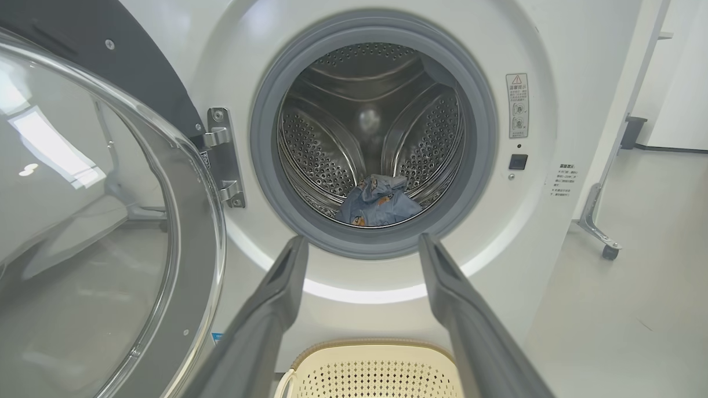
> From the camera's point of view, is the spot at pixel (554, 18) or the blue garment located at (377, 200) farther away?
the blue garment located at (377, 200)
> Distance from the spot at pixel (545, 183) to the blue garment located at (377, 200)?
248 mm
> Can you tell how far the spot at pixel (514, 186) is from the camera?
348 mm
